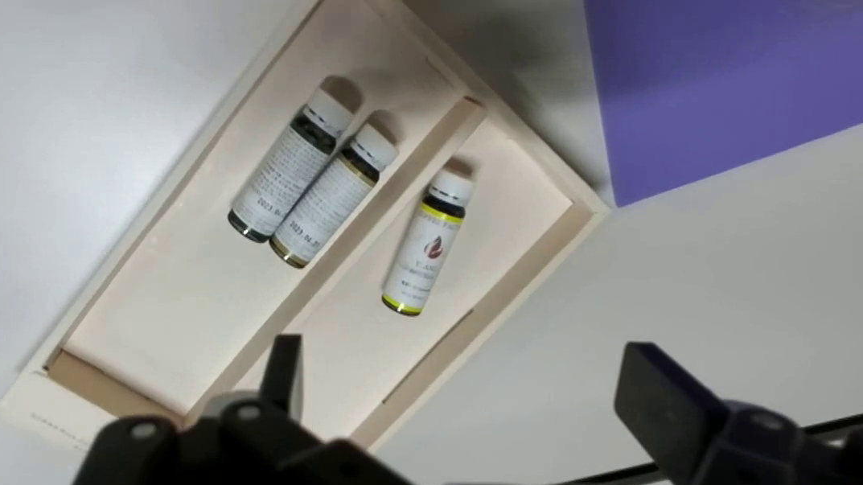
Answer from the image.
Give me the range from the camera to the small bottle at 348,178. About 28.2 centimetres.
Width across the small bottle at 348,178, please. About 2.3 centimetres.
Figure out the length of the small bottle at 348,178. Around 7.7 centimetres, longest side.
